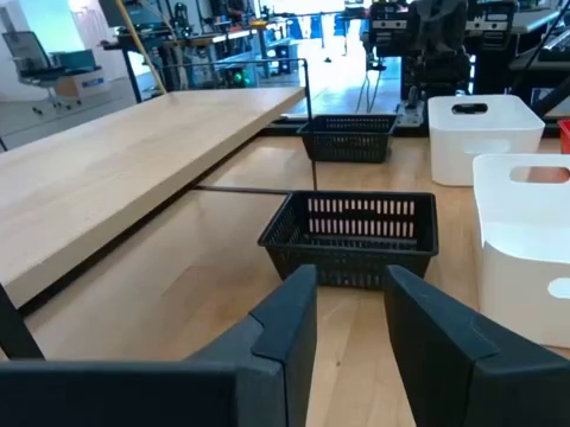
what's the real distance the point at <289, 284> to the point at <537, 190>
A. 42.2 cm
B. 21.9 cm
A
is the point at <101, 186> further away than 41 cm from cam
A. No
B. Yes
A
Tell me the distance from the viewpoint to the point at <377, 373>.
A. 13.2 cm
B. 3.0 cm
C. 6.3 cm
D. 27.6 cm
D
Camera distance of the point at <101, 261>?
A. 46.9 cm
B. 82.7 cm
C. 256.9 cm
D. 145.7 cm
A
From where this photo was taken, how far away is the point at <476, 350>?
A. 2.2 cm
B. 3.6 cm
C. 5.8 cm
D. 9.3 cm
C
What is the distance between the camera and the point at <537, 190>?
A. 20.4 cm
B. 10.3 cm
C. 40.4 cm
C
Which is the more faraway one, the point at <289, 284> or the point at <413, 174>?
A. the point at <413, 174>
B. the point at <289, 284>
A
